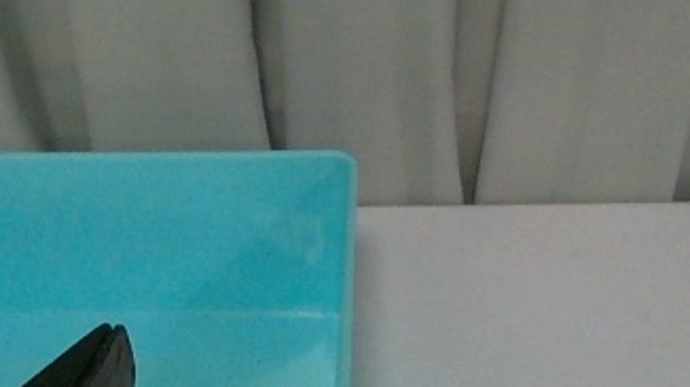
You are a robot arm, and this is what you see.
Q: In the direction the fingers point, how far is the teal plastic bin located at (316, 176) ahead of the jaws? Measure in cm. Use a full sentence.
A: In the gripper's forward direction, the gap from the tips to the teal plastic bin located at (316, 176) measures 29.0 centimetres.
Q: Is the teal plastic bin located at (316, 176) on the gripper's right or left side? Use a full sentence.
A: To reach the teal plastic bin located at (316, 176), the hand has to go left.
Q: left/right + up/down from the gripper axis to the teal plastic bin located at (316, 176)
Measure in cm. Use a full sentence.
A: It's 4.2 centimetres left and 15.6 centimetres down in the gripper's frame.
